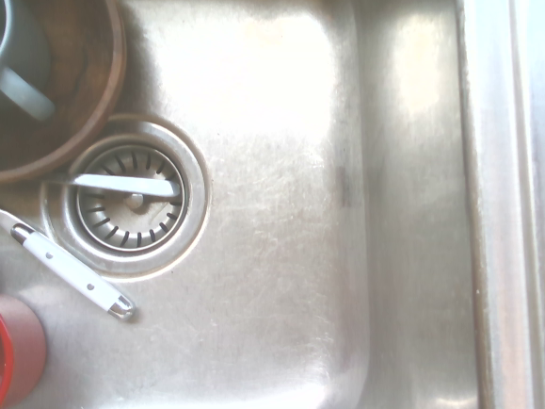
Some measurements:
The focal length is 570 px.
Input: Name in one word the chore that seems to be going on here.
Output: dishwashing
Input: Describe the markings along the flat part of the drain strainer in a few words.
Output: dark slots arranged in a ring
Input: Distance between the pale-handled utensil at (71, 269) and the basin floor at (277, 255) please
Tell me briefly.
Output: Looks like 145 mm.
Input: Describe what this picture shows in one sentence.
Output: A stainless steel sink seen from above holds a brown bowl with a grey mug in it, pale-handled utensils near the drain, and a red cup-like item at the left edge.
Input: How far does the pale-handled utensil at (71, 269) lie from the point of view of this shot? Tell me briefly.
Output: I'd estimate 402 mm.
Input: How far off is point (60, 33) from whoever took this picture? Tell me briefly.
Output: Point (60, 33) sits about 408 mm away.
Input: In this picture, how far from the camera is point (120, 299)? Tell me briefly.
Output: The depth is 405 mm.
